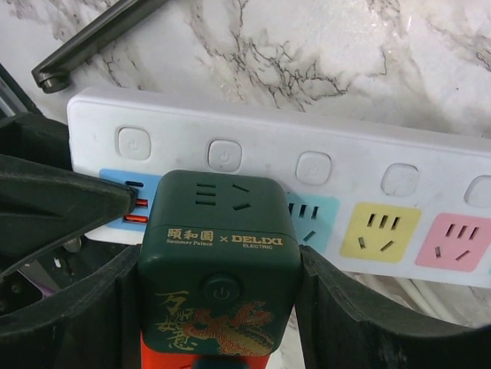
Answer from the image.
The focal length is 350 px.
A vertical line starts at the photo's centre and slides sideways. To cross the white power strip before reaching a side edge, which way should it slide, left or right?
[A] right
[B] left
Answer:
A
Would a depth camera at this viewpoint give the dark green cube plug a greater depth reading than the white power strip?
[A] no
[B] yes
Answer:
A
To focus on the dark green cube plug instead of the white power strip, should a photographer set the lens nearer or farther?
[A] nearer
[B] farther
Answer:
A
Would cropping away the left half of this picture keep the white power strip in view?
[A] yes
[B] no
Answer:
A
